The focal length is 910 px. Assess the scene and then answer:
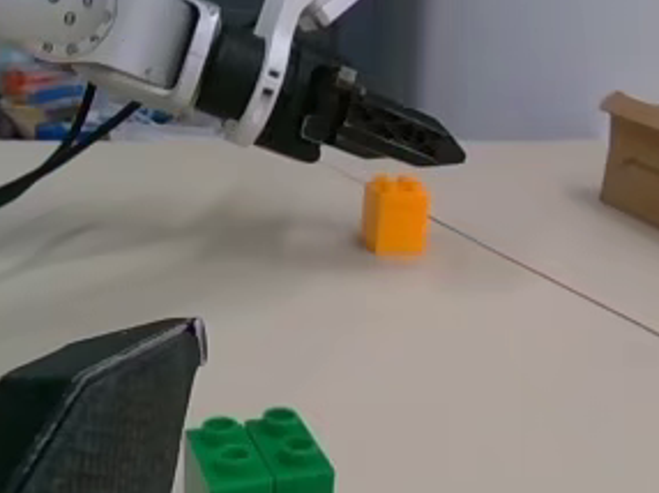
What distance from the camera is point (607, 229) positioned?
0.606 metres

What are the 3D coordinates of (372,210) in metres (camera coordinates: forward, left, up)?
(0.518, -0.026, 0.020)

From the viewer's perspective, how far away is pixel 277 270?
18.67 inches

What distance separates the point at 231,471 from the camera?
21.6cm

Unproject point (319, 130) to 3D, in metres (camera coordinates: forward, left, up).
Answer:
(0.469, 0.003, 0.059)

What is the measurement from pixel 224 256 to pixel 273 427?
0.262 metres

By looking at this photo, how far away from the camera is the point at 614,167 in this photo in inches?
26.45

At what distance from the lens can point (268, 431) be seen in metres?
0.236

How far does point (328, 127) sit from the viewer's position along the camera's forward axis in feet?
1.547

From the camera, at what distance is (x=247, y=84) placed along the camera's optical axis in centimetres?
44.7

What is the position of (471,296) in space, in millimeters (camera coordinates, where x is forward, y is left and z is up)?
(457, -73, -25)

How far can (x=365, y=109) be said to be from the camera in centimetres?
47.4

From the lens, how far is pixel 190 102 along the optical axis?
44.7 cm
